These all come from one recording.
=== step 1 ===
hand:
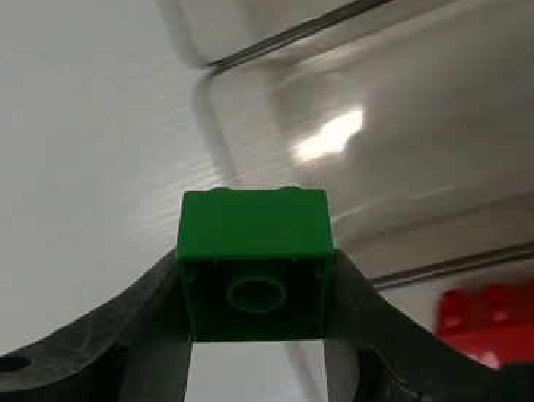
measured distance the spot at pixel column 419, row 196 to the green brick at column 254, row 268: 4.2 inches.
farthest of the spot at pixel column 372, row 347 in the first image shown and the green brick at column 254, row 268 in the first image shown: The green brick at column 254, row 268 in the first image shown.
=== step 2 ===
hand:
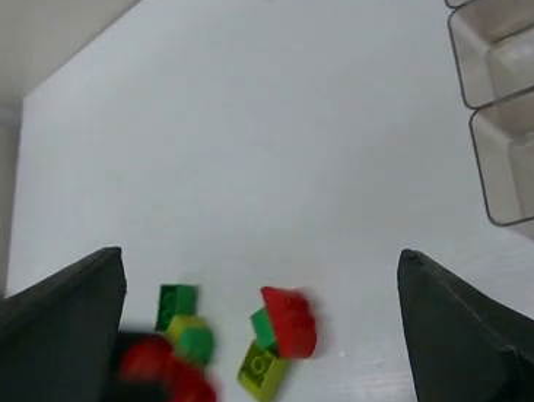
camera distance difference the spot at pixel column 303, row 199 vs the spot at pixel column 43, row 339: 16.2 inches.
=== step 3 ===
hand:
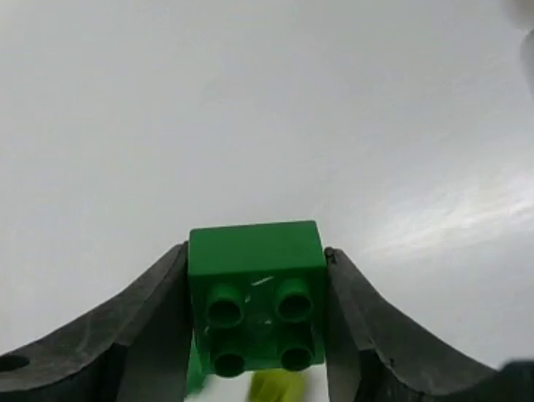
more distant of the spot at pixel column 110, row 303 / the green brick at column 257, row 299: The green brick at column 257, row 299.
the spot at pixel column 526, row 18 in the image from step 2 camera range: 15.8 inches.
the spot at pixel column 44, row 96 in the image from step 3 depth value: 21.9 inches.
